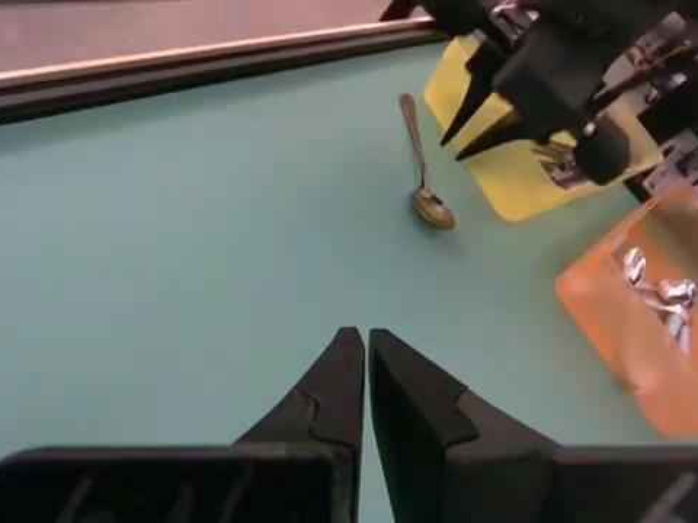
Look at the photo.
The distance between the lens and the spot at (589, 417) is 40 cm.
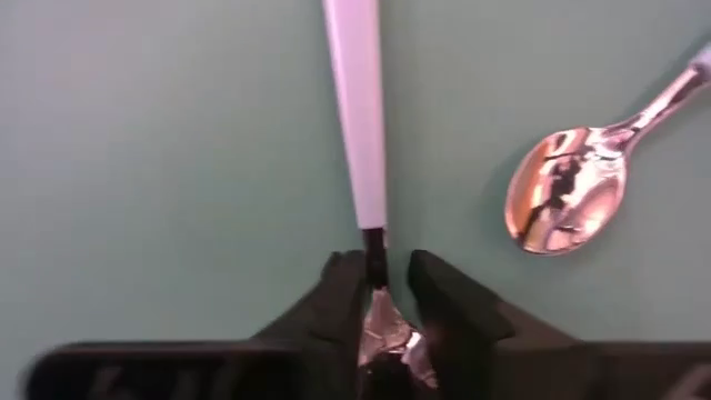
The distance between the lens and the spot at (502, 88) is 8 cm.
